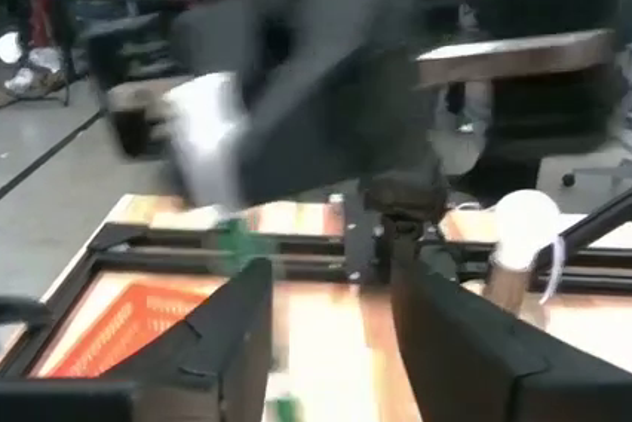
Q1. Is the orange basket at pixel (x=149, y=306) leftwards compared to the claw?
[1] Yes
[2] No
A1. [1]

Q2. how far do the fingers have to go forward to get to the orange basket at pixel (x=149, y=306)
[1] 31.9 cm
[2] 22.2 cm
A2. [1]

